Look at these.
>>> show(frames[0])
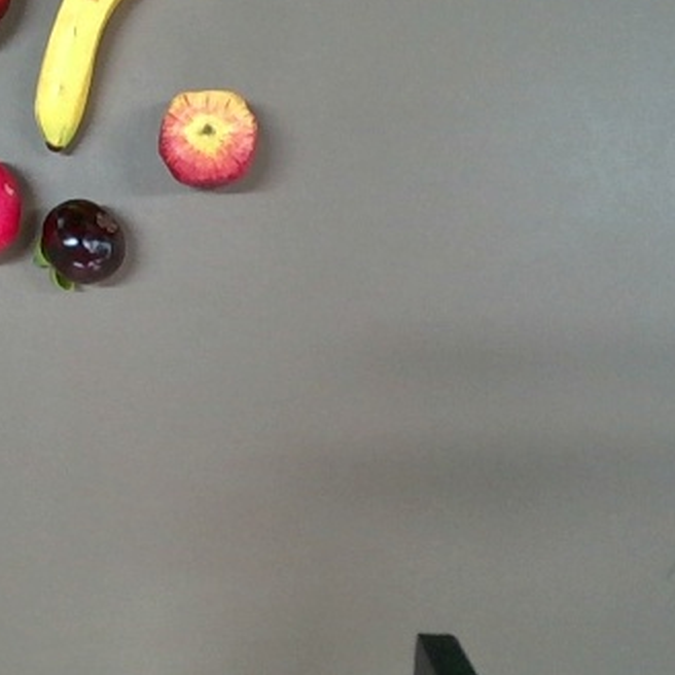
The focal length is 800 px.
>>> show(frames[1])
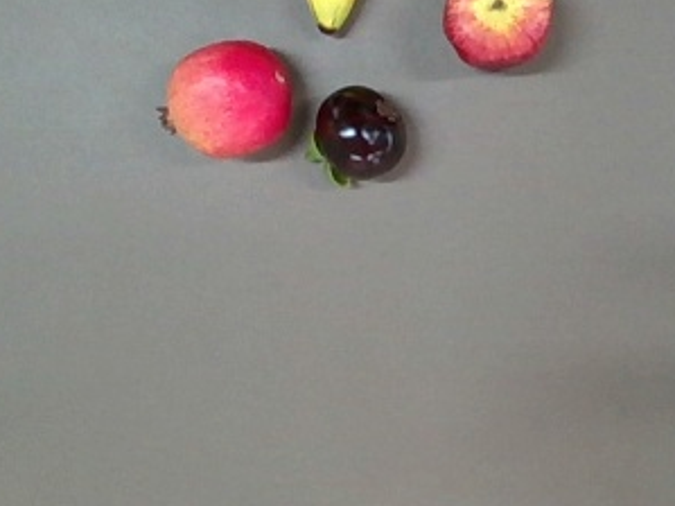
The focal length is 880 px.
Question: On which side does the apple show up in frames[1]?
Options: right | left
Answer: right

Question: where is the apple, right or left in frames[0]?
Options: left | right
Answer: left

